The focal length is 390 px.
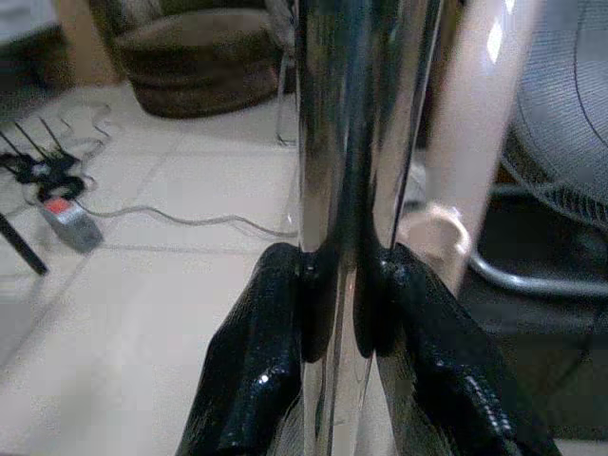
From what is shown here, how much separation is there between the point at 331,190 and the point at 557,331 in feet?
1.760

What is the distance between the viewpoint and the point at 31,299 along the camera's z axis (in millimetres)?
991

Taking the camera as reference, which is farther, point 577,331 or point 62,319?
point 62,319

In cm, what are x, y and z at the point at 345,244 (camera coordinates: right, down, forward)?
(0.8, 0.4, 7.4)

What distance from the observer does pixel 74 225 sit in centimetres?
107.4

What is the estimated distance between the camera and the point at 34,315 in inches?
37.43

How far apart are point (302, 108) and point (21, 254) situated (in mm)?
1195

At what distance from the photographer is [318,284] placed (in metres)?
0.079

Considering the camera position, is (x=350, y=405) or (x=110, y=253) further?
(x=110, y=253)

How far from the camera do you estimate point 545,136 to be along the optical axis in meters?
0.446

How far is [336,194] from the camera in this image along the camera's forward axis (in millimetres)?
70

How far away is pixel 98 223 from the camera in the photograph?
1210 mm

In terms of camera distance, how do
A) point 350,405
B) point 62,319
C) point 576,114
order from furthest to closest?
1. point 62,319
2. point 576,114
3. point 350,405

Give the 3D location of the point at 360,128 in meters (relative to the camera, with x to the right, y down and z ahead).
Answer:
(0.010, -0.016, 0.066)

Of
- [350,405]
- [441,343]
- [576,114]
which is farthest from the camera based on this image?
[576,114]

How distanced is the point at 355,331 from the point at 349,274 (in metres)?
0.015

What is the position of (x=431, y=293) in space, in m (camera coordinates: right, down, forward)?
(0.024, 0.013, 0.072)

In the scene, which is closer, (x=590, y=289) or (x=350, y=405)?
(x=350, y=405)

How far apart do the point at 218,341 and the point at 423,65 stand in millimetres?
58

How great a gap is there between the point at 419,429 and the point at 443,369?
1.2 cm

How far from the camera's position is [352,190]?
7.0cm

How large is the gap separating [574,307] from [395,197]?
0.545 meters

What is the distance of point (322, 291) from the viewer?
79mm
